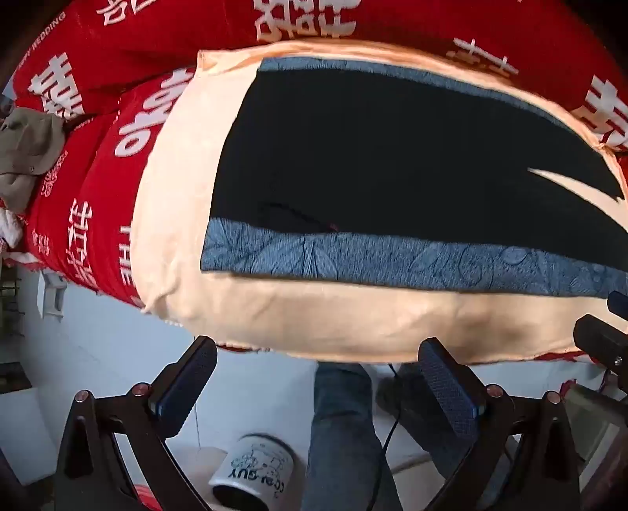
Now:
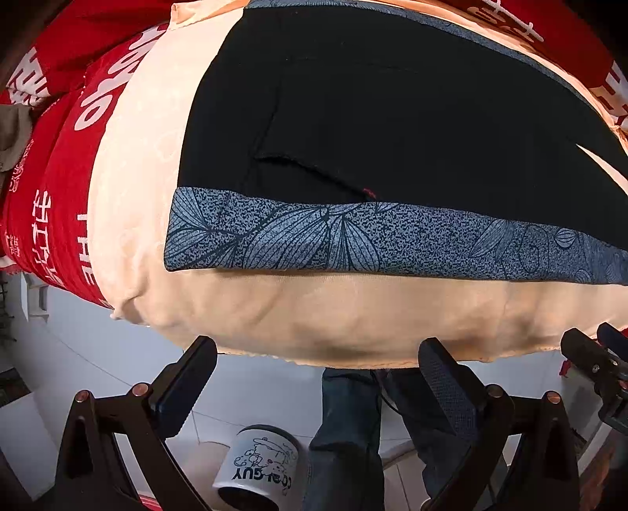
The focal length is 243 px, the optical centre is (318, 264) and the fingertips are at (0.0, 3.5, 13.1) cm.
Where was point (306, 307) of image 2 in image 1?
[291, 305]
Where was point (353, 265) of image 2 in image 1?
[320, 274]
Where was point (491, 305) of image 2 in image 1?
[442, 311]
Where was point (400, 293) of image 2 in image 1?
[356, 297]
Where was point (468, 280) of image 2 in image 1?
[412, 290]
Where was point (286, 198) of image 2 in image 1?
[280, 230]
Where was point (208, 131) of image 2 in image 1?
[232, 180]
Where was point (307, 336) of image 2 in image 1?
[293, 329]
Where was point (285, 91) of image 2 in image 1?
[285, 152]
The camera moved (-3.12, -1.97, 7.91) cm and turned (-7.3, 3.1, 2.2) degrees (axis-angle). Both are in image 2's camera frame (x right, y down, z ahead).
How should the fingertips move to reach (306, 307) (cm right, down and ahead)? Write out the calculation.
Match in image 1: (291, 305)
Lens distortion: small
Corrected for the turn = (291, 305) rotated by (7.3, -3.1, -2.2) degrees = (279, 275)
Disparity in y = 275 - 307 = -32 px
Pixels from centre = 275 - 264 = 11 px
Depth = (focal length × move down - pixels from centre × move ahead) / disparity = (243 × (-1.97) - 11 × 7.91) / (-32) = (-478.71 - 87.01) / (-32) = -565.72 / (-32) = 17.7 cm
Right of the camera = (x - centre x) × depth / focal length = (306 - 318) × 17.7 / 243 = -0.9 cm
Down from the camera = (y - centre y) × depth / focal length = (307 - 264) × 17.7 / 243 = 3.1 cm
Offset = (right, down, depth) - fingertips = (-0.9, 3.1, 17.7) - (0.0, 3.5, 13.1) = (-0.9, -0.4, 4.6) cm
If I closed now, would that point be between the fingertips? no
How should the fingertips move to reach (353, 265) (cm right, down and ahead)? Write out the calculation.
Match in image 1: (320, 274)
Lens distortion: small
Corrected for the turn = (320, 274) rotated by (7.3, -3.1, -2.2) degrees = (307, 243)
Disparity in x = 307 - 353 = -46 px
Pixels from centre = 307 - 318 = -11 px
Depth = (focal length × move right - pixels from centre × move ahead) / disparity = (243 × (-3.12) - (-11) × 7.91) / (-46) = (-758.16 - (-87.01)) / (-46) = -671.15 / (-46) = 14.6 cm
Right of the camera = (x - centre x) × depth / focal length = (353 - 318) × 14.6 / 243 = 2.1 cm
Down from the camera = (y - centre y) × depth / focal length = (265 - 264) × 14.6 / 243 = 0.1 cm
Offset = (right, down, depth) - fingertips = (2.1, 0.1, 14.6) - (0.0, 3.5, 13.1) = (2.1, -3.4, 1.5) cm
If I closed now, would that point be between the fingertips? no
